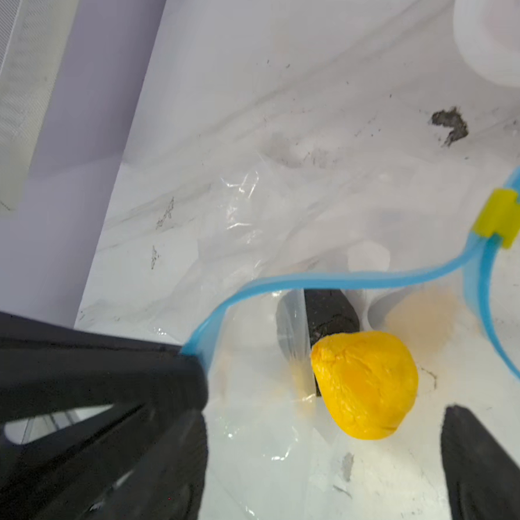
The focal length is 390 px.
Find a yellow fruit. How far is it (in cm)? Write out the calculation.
Pixel: (363, 365)
Edge pixels: (323, 397), (416, 367)
Size in pixels = sqrt((416 - 323)^2 + (397 - 367)^2) = 98 px
Physical size: about 5.4 cm
Depth = focal length * physical size / size in pixels = 390 * 5.4 / 98 = 21.5 cm
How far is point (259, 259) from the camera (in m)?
0.384
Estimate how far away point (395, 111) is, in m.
0.319
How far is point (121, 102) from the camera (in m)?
0.649
